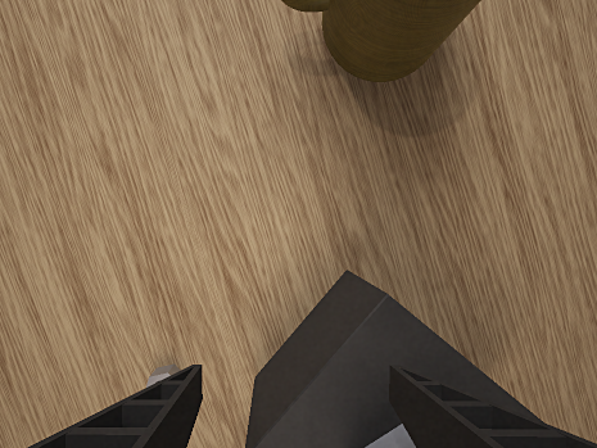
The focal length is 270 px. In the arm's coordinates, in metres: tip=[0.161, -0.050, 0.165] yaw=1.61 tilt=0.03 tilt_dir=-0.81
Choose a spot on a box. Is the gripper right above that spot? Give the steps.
Box: pixel (346, 385)
Going straight down, the gripper lands at: (285, 306)
Offset right in the picture ≈ 0.026 m
Offset up in the picture ≈ -0.017 m
Picture right, in the arm's axes = (cos(yaw), sin(yaw)) = (cos(1.61), sin(1.61)) = (-0.039, 0.999)
Picture up, in the arm's axes = (-sin(yaw), cos(yaw)) = (-0.999, -0.039)
Move = offset right × picture right + offset up × picture up = 0.026 × (-0.039, 0.999) + (-0.017) × (-0.999, -0.039) = (0.016, 0.027) m
New position = tip + move = (0.161, -0.050) + (0.016, 0.027) = (0.177, -0.023) m
Length of the move = √(0.016² + 0.027²) = 0.031 m
Lined up (within 0.02 m)? 0.031 ≥ 0.02, so no
